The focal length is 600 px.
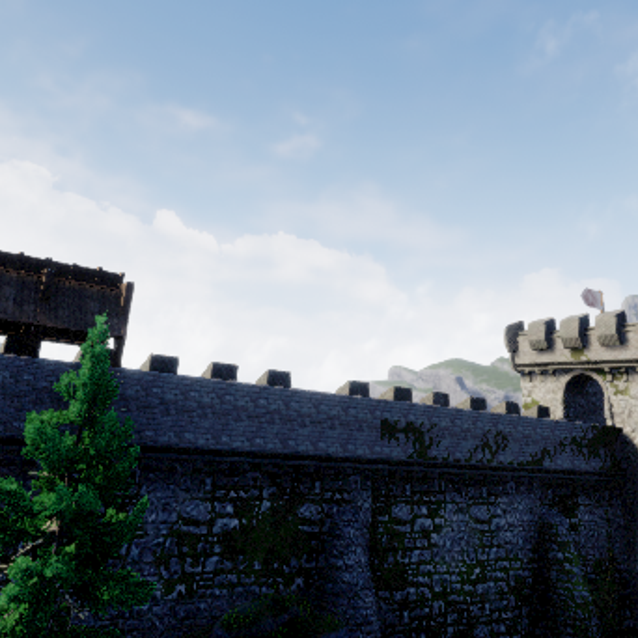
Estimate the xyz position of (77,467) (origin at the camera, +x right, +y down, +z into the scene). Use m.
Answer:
(-5.57, 3.24, 14.27)

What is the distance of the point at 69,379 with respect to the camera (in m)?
14.7

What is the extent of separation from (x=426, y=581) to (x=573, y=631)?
8.11 metres

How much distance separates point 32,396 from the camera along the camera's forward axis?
20.4 m

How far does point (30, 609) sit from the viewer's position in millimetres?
12553

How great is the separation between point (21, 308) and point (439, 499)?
67.9ft

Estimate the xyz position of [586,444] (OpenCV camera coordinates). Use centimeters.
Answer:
(1503, 665, 3650)

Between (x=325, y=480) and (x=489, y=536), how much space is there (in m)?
10.2

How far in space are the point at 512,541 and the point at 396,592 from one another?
7.66m

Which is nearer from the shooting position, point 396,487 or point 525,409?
point 396,487

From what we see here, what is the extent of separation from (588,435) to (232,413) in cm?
2257

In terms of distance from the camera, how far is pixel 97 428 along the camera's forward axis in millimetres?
14152

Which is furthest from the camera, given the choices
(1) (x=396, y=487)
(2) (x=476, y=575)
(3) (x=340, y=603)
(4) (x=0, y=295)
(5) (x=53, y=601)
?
(2) (x=476, y=575)

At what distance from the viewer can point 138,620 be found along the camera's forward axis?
885 inches

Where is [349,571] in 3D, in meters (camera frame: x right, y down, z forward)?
(1.13, 9.73, 26.29)

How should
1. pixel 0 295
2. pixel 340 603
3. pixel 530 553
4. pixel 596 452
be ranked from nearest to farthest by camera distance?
pixel 0 295 → pixel 340 603 → pixel 530 553 → pixel 596 452

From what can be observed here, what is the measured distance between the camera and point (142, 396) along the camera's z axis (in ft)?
73.8

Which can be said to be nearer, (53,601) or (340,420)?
(53,601)

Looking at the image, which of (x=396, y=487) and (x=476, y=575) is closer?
(x=396, y=487)

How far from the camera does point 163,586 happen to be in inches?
906

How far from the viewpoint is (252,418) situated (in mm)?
24929

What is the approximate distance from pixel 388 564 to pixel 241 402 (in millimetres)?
10200

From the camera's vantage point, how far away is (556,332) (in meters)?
42.4
